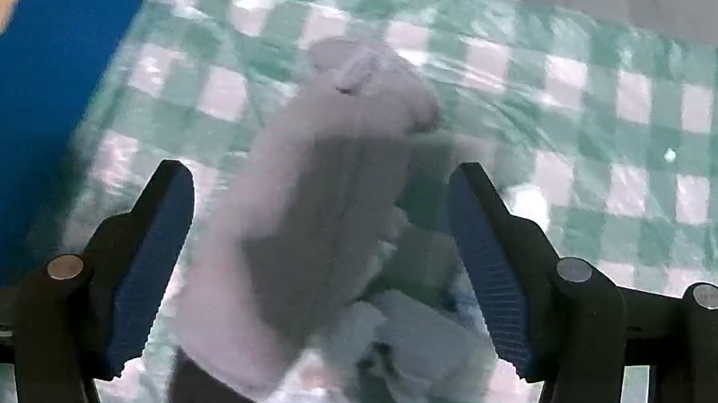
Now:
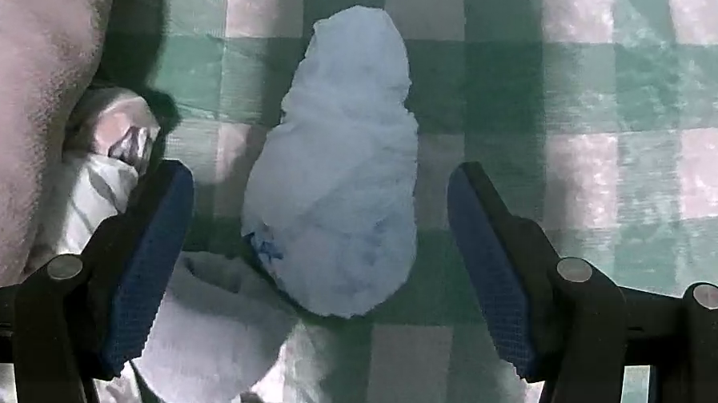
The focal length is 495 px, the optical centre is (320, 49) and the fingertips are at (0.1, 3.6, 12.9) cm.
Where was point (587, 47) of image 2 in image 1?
[628, 218]
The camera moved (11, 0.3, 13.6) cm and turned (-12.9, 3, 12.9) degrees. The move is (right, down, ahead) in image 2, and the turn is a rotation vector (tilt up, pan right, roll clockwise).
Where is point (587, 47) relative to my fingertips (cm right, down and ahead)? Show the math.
Same point in image 1: (628, 218)
Lens distortion: too large to triangulate
Estimated depth ≈ 16.5 cm
Right of the camera ≈ 10.0 cm
Down from the camera ≈ -0.1 cm
From the fingertips = (right, down, depth) - fingertips = (10.0, -0.1, 16.5) - (0.1, 3.6, 12.9) = (9.9, -3.7, 3.6) cm
Would the fingertips close on that exact spot? no
